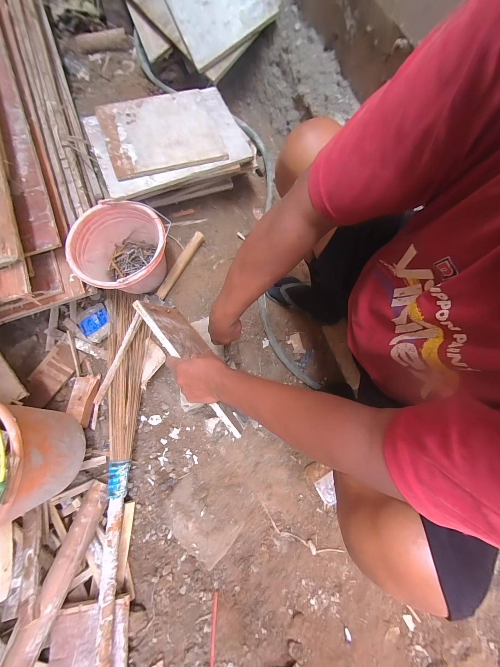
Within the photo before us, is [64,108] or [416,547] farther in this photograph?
[64,108]

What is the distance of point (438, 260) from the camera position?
0.813ft

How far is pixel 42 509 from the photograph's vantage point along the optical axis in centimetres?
62.4

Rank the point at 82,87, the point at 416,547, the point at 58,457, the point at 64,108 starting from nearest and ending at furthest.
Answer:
the point at 416,547
the point at 58,457
the point at 64,108
the point at 82,87

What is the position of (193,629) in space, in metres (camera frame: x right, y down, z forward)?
(-0.146, 0.767, 0.619)

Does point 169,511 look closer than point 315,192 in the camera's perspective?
No

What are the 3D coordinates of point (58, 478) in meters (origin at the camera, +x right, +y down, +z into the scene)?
(-0.444, 0.335, 0.552)

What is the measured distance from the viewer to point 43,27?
932mm

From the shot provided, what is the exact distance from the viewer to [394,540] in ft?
0.747

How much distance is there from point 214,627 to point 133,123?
1.379 metres

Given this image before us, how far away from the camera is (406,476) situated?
20.5 centimetres

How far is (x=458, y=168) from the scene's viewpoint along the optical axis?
0.640 ft

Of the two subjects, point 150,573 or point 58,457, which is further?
point 150,573

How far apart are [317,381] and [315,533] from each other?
0.401m

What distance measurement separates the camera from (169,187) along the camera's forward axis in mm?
685

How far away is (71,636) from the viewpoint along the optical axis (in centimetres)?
55.8

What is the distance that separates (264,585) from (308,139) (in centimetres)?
97.9

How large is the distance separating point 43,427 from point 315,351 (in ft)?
2.370

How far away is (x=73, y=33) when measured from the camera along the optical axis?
3.728ft

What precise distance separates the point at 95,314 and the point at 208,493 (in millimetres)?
637

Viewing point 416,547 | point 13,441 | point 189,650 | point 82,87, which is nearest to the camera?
point 416,547

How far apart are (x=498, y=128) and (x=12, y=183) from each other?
0.917 metres

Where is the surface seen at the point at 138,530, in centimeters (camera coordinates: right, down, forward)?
(-30.9, 54.6, 66.3)
